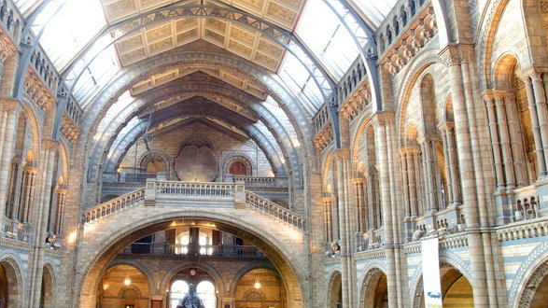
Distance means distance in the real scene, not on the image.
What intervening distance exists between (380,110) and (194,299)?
10040 millimetres

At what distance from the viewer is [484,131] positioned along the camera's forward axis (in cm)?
1375

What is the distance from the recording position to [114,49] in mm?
26954

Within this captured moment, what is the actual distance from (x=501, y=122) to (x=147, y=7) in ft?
58.6

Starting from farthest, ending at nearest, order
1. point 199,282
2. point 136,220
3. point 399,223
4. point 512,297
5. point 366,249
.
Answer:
point 199,282 → point 136,220 → point 366,249 → point 399,223 → point 512,297

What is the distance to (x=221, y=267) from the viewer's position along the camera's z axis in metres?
39.1

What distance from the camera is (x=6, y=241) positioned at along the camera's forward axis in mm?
17611

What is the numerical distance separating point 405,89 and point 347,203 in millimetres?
7967

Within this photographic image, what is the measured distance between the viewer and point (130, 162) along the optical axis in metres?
42.6

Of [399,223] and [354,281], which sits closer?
[399,223]

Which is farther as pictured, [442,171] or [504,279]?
[442,171]

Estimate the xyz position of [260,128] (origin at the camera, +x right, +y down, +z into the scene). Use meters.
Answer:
(-1.12, -2.04, 40.56)

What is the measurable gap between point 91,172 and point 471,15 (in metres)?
25.0

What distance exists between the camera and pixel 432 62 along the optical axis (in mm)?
16505

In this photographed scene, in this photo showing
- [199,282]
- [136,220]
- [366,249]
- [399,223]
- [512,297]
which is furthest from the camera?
[199,282]

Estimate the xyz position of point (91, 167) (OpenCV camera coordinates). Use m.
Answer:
(-12.01, 0.89, 32.17)

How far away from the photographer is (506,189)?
13.1 meters

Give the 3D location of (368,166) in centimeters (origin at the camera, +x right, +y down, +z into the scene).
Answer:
(392, 53, 2235)

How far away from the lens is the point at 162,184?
1101 inches

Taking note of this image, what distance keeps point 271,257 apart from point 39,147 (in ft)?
51.3

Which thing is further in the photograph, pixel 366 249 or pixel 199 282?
pixel 199 282

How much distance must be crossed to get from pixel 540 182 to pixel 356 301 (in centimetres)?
1296

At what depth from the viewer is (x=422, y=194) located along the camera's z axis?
18.2m
